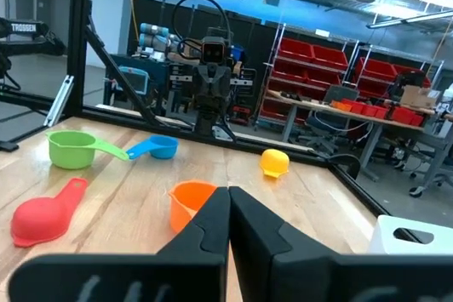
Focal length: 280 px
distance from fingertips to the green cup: 41 centimetres
